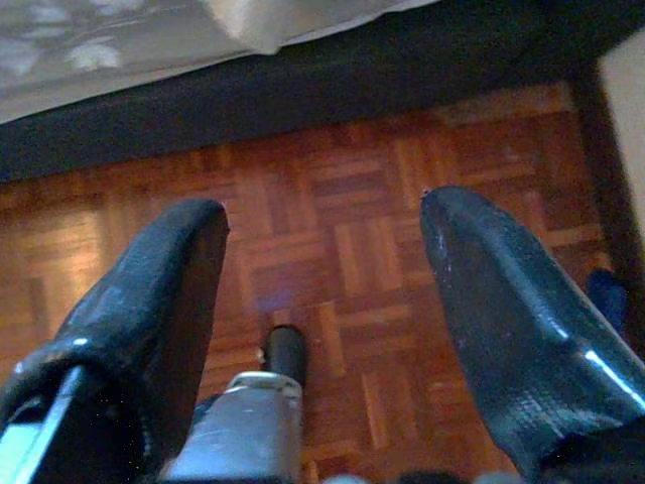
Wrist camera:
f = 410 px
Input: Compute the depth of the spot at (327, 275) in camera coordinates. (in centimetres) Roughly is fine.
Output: The spot at (327, 275) sits about 69 cm away.
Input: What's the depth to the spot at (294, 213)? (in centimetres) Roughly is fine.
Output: I'd estimate 69 cm.
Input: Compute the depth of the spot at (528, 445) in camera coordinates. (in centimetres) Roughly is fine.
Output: Maybe 6 cm.
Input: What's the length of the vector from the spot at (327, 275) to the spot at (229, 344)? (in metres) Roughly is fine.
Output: It comes to 0.20 m.
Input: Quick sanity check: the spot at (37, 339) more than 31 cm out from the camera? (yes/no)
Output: Yes
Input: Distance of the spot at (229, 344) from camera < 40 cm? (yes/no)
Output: No
